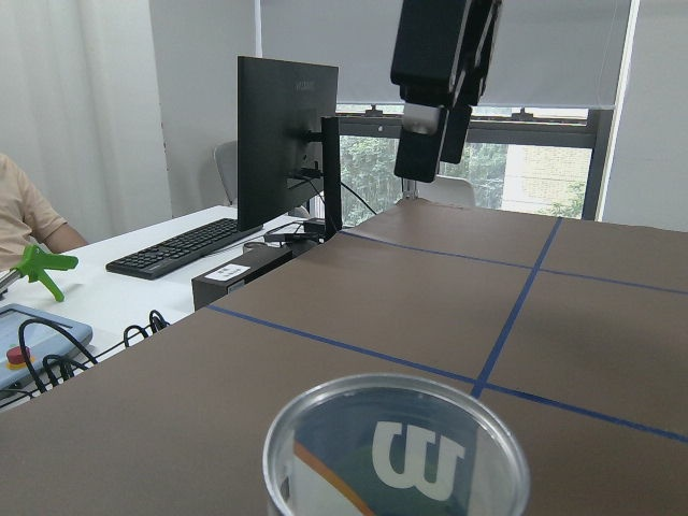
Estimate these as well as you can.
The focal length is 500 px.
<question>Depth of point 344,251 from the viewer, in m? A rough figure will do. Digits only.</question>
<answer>1.0</answer>
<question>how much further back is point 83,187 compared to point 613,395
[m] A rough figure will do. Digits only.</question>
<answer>1.8</answer>
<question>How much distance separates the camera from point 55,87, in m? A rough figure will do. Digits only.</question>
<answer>2.2</answer>
